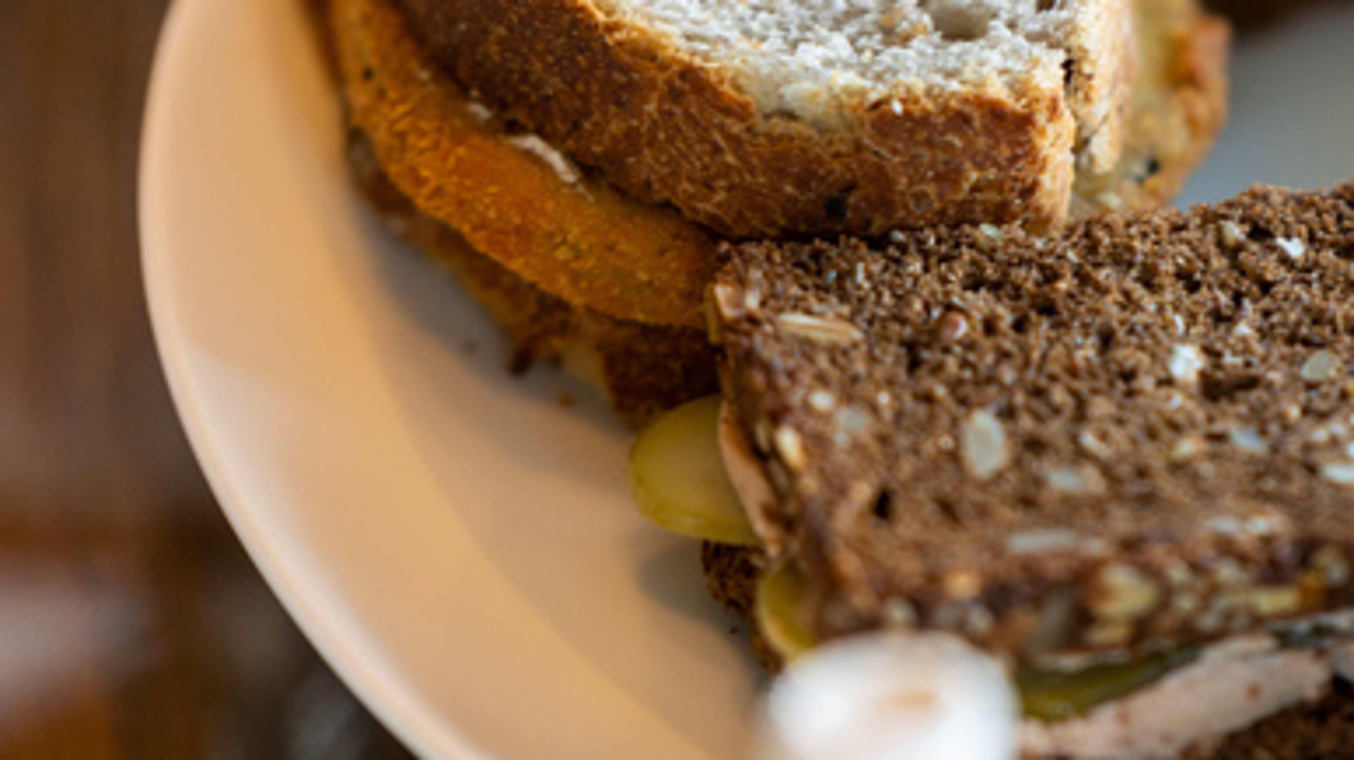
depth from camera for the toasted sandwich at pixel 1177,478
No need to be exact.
roughly 35 cm
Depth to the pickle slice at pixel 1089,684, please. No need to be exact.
roughly 35 cm
